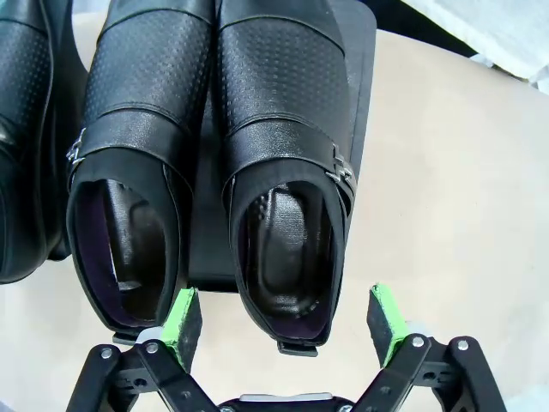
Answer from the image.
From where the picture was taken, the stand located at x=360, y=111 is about 22.7 centimeters away.
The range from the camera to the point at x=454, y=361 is 8.0 centimeters.
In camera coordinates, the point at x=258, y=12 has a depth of 15.1 centimeters.
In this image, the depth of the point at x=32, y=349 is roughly 29.9 centimeters.
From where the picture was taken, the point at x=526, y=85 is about 36.1 centimeters away.
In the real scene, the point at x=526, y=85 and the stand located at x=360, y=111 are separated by 39.9 centimeters, point to point.
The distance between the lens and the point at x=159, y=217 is 14.8 centimeters.
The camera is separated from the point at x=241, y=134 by 13.7 centimeters.
